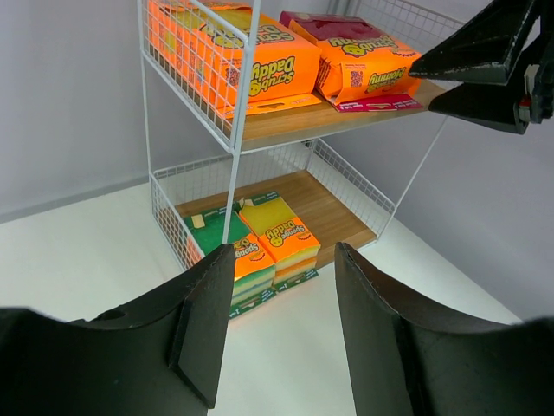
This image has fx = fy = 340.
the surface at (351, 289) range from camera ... 10.9 centimeters
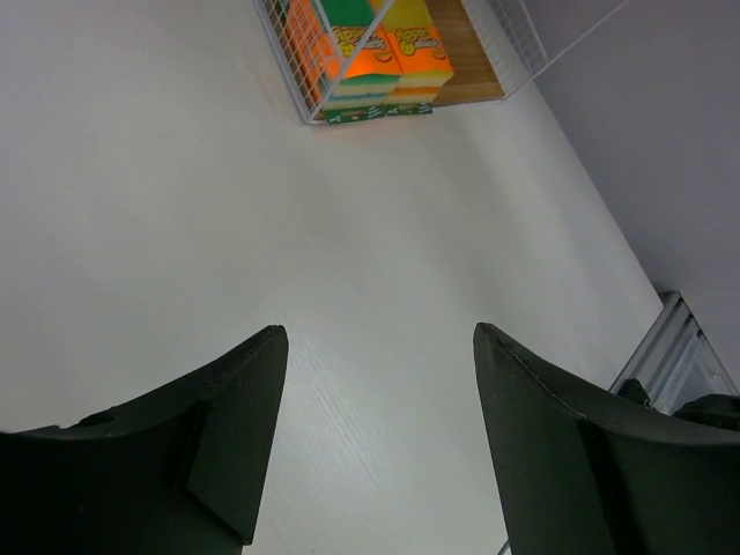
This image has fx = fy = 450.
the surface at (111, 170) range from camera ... 32.7 centimeters
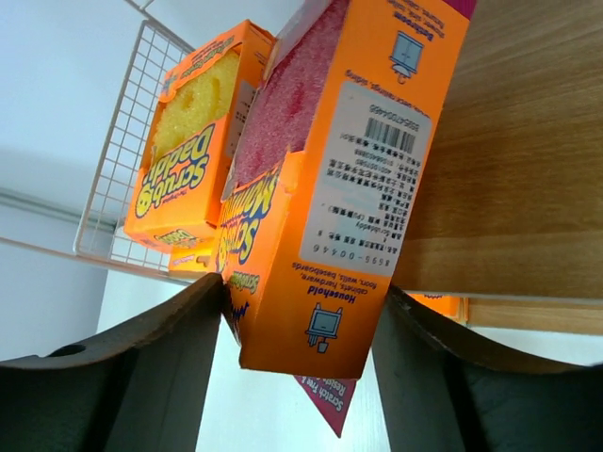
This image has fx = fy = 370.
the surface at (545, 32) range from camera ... 14.2 centimeters
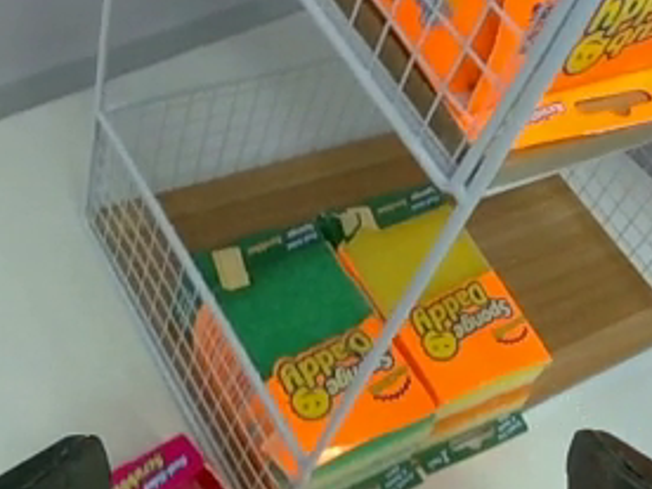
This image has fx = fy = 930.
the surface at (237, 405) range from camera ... 39.4 centimeters
